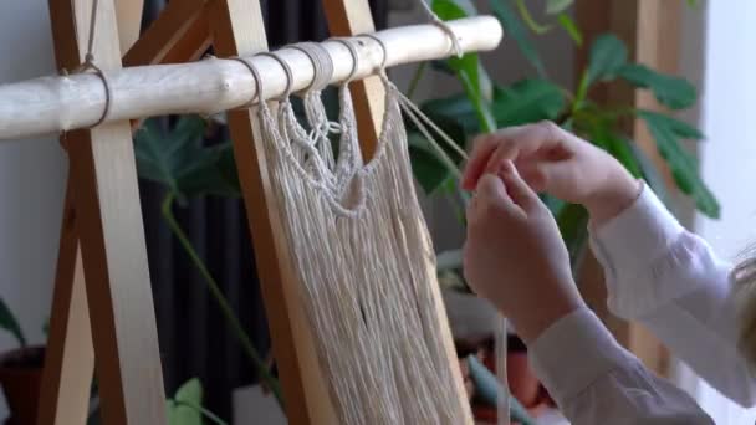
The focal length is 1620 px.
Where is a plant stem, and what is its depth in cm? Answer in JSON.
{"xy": [221, 300], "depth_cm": 164.7}
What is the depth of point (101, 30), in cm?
108.5
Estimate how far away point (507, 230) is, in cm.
116.1
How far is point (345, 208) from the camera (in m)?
1.22
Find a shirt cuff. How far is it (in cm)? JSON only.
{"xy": [637, 254], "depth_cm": 132.4}
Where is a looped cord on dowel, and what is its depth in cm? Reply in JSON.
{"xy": [254, 77], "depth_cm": 113.3}
